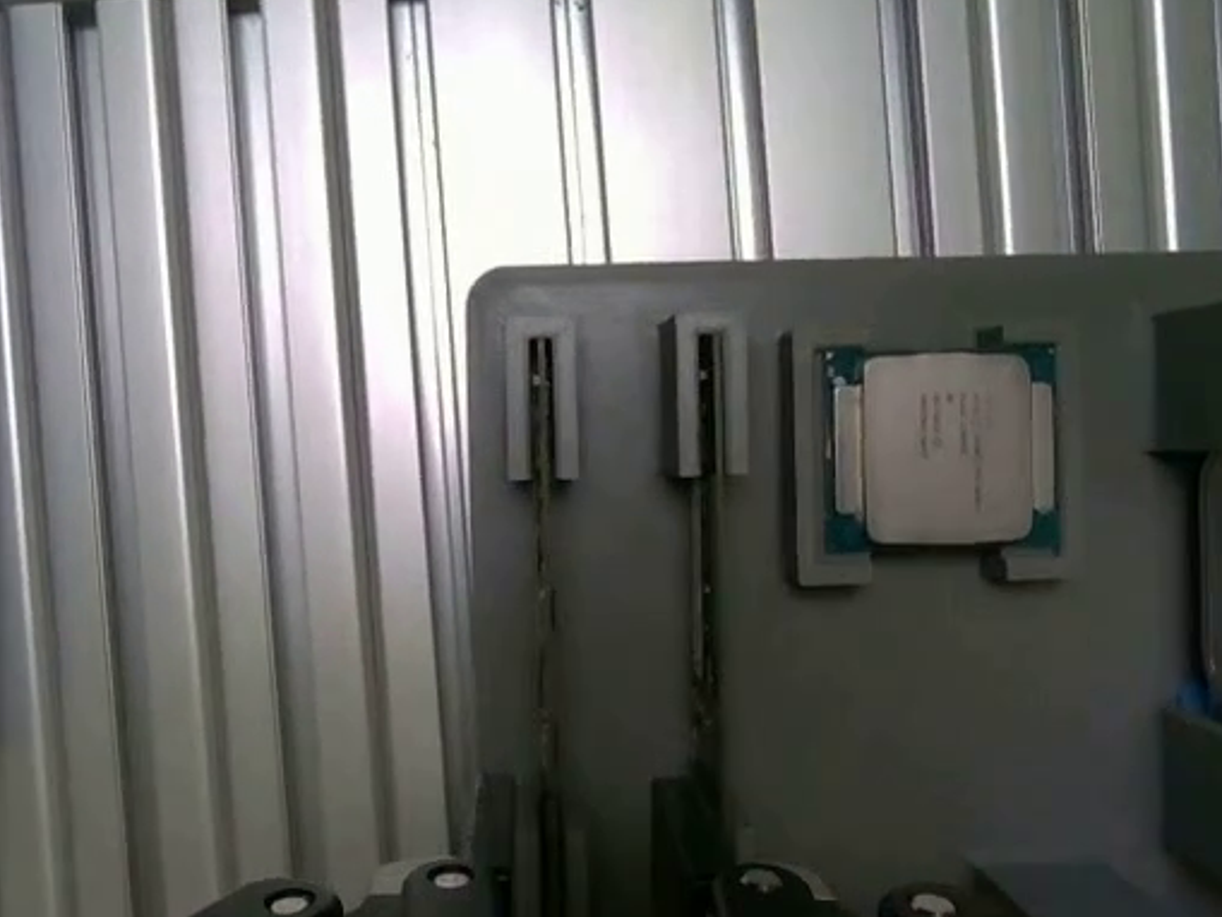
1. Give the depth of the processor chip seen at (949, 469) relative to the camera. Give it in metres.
About 0.208 m
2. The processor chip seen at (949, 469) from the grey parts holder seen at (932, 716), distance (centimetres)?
About 6.0 cm
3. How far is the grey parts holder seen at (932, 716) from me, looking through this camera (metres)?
About 0.222 m
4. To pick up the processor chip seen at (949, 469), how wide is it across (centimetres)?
About 3.8 cm
